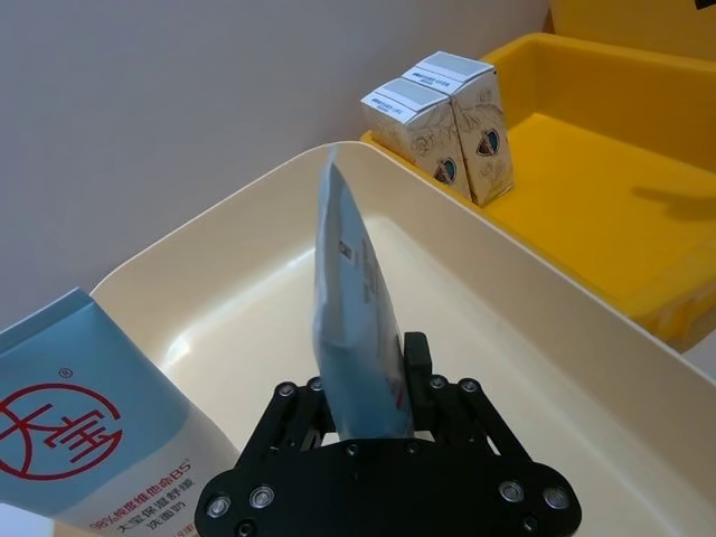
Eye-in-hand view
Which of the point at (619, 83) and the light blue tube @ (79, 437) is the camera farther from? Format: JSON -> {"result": "point at (619, 83)"}
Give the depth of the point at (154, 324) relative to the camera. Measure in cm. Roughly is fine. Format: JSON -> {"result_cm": 35}
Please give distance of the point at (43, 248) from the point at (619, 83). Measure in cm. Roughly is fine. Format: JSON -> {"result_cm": 42}
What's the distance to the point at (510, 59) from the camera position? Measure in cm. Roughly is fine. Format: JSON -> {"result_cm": 36}
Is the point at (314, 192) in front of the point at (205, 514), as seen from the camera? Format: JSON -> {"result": false}
